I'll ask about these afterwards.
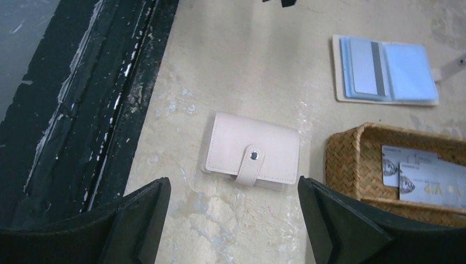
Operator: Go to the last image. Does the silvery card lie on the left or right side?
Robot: right
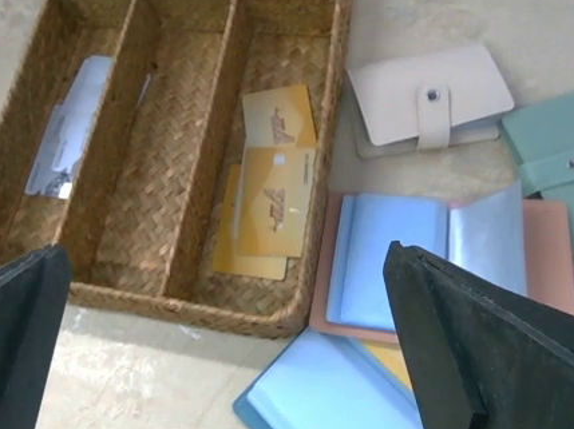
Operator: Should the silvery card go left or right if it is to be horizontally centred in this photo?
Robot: right
